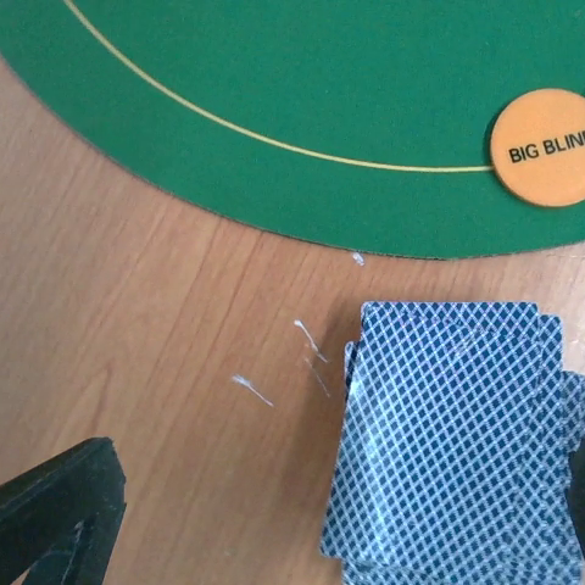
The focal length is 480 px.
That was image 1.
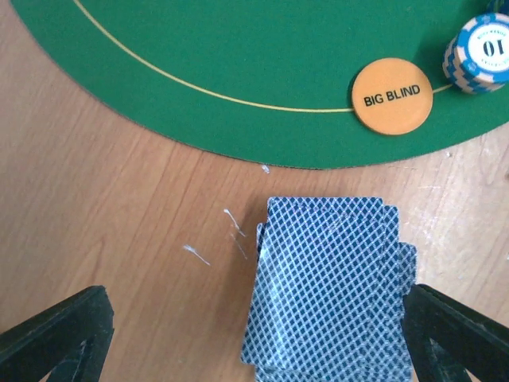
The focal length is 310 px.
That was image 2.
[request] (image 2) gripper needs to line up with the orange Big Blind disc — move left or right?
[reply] right
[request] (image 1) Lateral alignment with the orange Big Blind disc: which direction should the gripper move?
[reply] right
